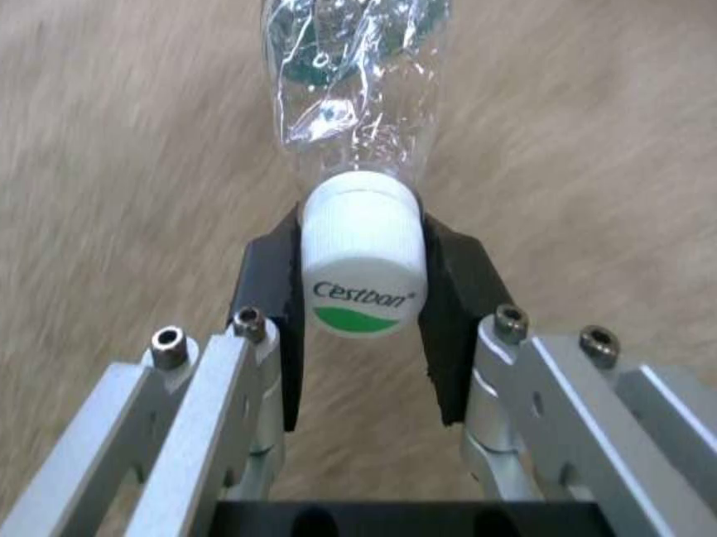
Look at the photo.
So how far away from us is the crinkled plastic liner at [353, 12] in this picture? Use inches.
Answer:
Its depth is about 4.8 in.
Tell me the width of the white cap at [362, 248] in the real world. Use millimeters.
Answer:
Approximately 32 mm.
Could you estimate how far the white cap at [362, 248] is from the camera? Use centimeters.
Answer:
10.1 cm or so.
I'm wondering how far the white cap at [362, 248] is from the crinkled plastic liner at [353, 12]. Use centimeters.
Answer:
Best guess: 5.6 cm.
